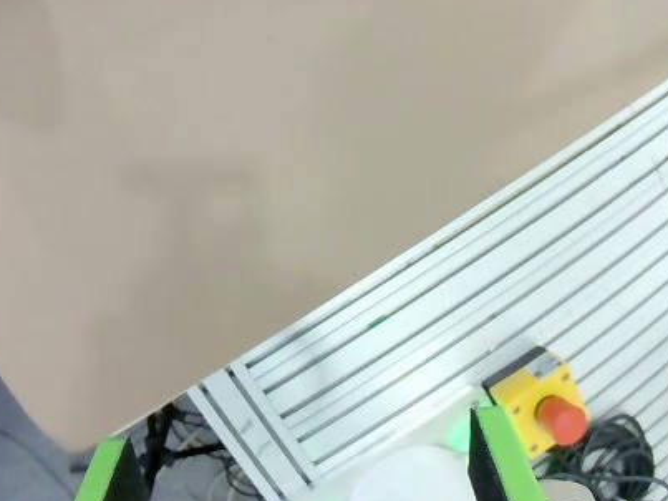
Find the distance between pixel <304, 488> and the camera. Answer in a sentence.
The camera is 567 mm from pixel <304, 488>.
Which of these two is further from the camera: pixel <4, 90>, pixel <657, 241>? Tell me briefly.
pixel <657, 241>
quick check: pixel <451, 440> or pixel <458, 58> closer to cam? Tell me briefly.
Pixel <458, 58>, I think.
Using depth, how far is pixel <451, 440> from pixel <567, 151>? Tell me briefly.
Looks like 309 mm.
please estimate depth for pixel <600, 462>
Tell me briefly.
Approximately 601 mm.
